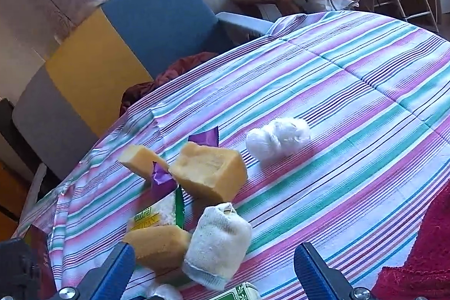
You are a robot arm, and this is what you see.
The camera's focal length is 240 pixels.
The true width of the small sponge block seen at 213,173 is 59mm.
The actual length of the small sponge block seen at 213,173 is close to 87mm.
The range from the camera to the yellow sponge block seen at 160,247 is 208mm.
